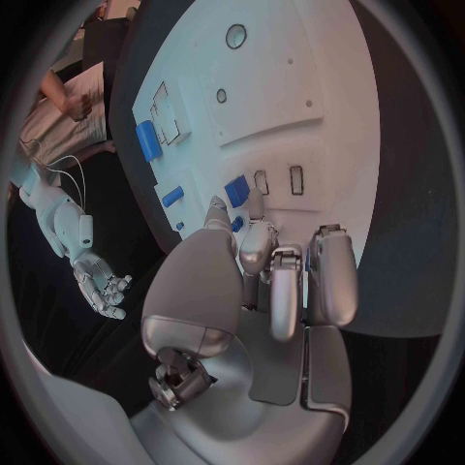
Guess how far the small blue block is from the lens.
It's 13.5 cm away.
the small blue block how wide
It's about 2.5 cm across.
